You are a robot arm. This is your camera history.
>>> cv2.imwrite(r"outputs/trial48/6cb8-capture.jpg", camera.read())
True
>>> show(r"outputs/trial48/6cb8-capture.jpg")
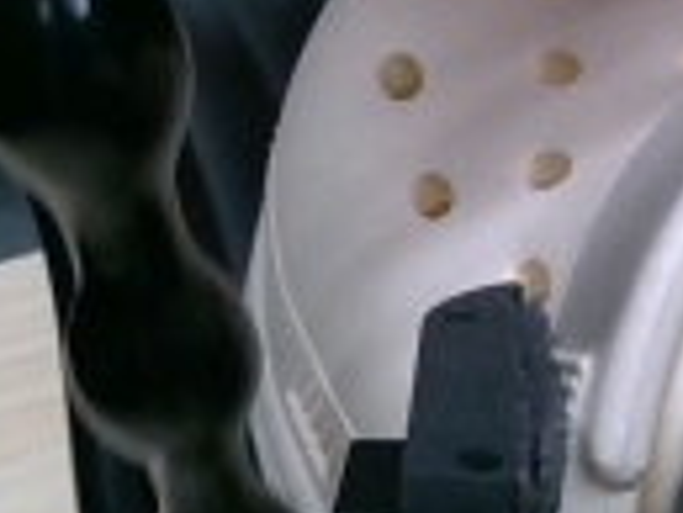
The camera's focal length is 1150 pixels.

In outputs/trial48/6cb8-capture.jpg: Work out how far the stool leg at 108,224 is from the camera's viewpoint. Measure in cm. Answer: 8.8
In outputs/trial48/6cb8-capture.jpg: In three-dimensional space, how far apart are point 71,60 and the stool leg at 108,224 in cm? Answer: 1.3
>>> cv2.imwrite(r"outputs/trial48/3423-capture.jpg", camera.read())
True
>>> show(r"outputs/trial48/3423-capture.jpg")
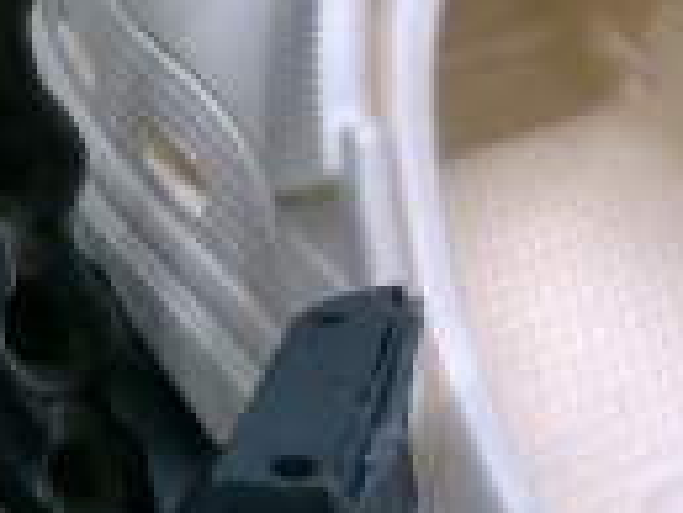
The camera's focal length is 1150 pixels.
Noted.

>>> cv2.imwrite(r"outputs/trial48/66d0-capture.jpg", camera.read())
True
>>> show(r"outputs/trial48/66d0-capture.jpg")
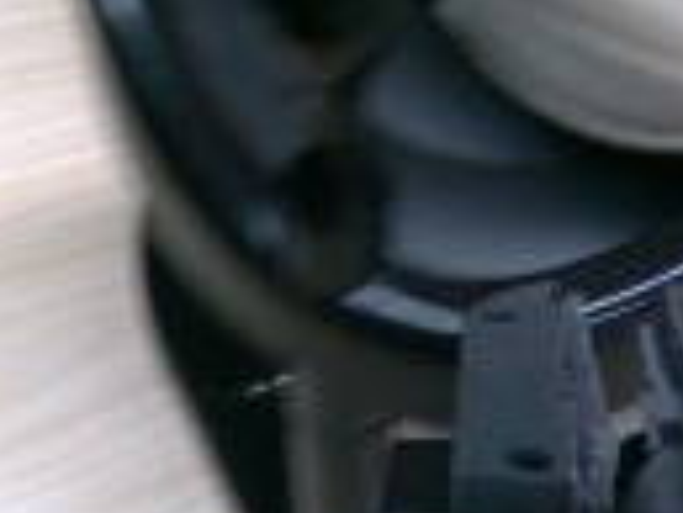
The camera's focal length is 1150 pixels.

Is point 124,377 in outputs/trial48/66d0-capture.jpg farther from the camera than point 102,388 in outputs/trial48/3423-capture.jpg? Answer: yep
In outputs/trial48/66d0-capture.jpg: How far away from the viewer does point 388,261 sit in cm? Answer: 16.4
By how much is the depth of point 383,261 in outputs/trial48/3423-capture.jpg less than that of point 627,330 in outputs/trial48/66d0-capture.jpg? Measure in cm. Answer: 2.7
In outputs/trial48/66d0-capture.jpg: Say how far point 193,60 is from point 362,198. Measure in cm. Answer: 3.8
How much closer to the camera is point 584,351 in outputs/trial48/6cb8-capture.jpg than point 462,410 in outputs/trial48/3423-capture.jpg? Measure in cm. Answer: 4.1
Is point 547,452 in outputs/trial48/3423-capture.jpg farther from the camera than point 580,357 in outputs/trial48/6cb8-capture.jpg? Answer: yep
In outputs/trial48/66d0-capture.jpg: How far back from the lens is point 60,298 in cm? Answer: 32.5
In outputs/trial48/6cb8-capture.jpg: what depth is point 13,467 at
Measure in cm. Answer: 39.3
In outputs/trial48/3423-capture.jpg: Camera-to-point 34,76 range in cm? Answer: 14.9
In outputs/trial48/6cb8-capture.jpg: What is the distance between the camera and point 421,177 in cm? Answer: 14.8
